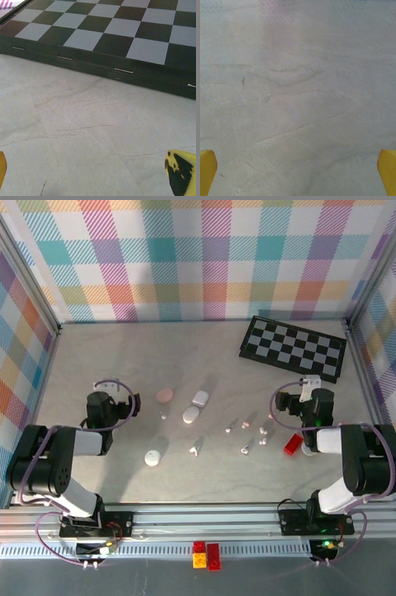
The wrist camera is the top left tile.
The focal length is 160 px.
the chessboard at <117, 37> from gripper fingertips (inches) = 6.4
